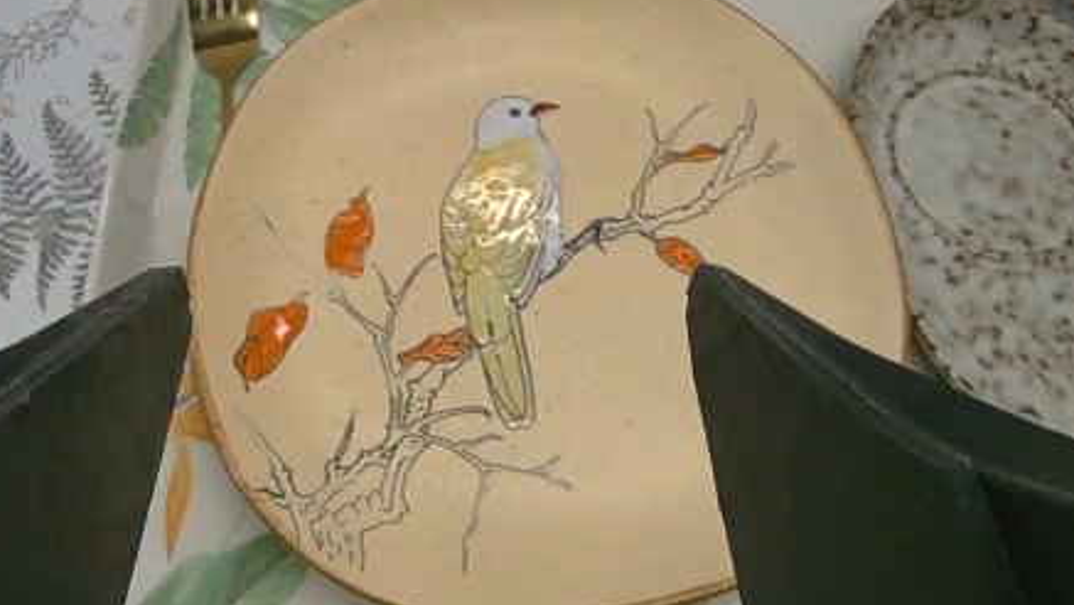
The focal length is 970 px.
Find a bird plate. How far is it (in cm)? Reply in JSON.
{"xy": [468, 195], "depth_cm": 30.0}
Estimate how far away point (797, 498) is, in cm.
10.3
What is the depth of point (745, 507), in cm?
12.1
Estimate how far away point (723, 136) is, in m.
0.300
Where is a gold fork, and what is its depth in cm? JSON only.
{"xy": [222, 3], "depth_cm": 34.2}
